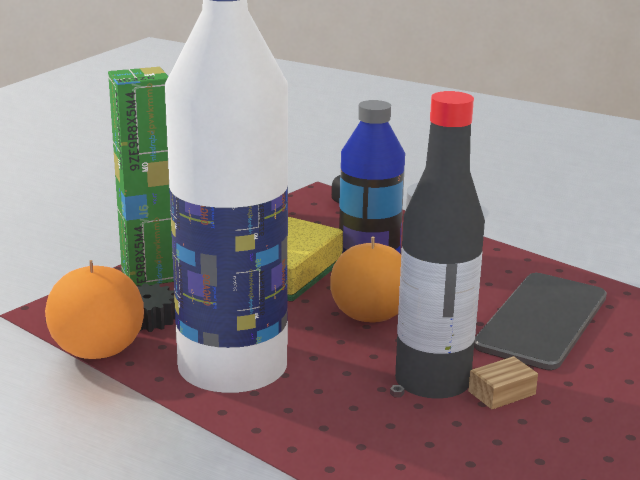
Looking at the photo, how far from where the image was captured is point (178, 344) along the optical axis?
0.851 metres

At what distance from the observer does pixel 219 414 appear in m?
0.810

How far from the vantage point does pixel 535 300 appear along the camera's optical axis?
0.965 m

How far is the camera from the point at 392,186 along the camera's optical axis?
1007 millimetres

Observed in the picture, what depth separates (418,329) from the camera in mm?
815

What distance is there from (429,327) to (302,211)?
37.5 centimetres

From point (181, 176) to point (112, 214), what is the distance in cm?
39.0

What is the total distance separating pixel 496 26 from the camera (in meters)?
3.263

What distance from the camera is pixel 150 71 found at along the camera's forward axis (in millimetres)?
943

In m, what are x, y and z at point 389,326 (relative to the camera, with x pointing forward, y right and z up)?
(0.936, 0.060, -0.074)

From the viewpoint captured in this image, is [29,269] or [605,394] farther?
[29,269]

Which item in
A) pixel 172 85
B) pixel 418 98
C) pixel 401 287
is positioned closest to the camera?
pixel 172 85

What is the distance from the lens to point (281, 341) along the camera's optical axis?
84.8cm

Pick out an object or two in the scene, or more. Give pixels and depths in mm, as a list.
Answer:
- bottle (441, 259): 785 mm

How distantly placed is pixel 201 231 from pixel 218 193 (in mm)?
34

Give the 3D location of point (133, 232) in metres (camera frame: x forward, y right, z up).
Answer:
(0.970, -0.166, 0.007)

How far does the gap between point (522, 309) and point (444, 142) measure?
0.798ft

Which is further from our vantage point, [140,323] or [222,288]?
[140,323]
